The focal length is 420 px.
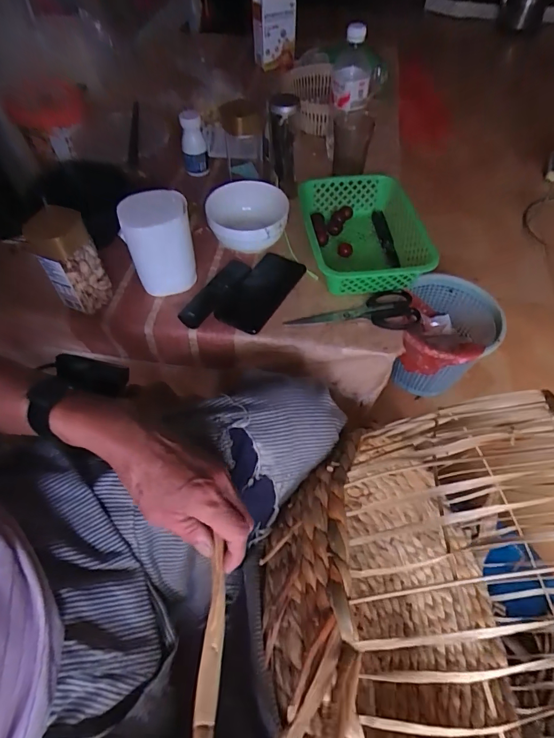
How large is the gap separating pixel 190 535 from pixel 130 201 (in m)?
0.448

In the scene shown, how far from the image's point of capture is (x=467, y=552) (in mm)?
753

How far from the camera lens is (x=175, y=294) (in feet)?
2.146

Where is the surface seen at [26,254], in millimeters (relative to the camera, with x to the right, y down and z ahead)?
(-422, -193, 708)

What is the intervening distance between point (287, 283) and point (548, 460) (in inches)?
19.20

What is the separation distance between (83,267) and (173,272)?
12.3 centimetres

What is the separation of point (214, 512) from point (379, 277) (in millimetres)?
414

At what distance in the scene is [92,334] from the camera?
65.3 centimetres

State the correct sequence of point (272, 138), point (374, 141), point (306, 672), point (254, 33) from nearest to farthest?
point (306, 672) < point (272, 138) < point (374, 141) < point (254, 33)

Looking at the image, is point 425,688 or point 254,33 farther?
point 254,33

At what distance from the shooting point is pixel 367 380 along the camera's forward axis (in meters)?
0.653

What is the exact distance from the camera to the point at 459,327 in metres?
1.016

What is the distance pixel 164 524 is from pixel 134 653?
124mm

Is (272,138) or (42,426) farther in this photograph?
(272,138)

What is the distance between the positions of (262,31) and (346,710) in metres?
1.417

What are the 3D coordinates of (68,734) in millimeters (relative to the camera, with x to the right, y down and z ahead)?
(-155, 271, 312)

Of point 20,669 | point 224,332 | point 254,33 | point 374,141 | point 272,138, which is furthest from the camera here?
point 254,33

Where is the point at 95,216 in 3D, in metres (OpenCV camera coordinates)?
(-0.314, -0.264, 0.729)

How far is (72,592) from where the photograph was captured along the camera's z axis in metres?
0.360

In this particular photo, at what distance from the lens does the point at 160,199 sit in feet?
1.941

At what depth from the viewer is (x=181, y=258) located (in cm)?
60.6

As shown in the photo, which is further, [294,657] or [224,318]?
[224,318]

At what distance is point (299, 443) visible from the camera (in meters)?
0.469
